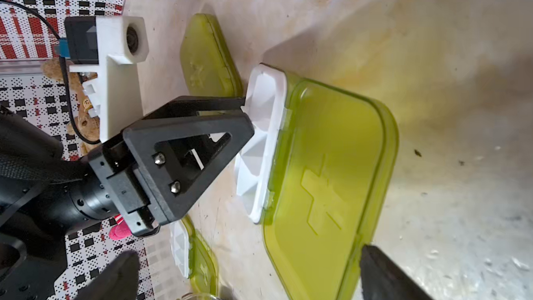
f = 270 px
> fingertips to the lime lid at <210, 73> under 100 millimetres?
no
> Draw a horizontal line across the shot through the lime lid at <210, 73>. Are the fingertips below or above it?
below
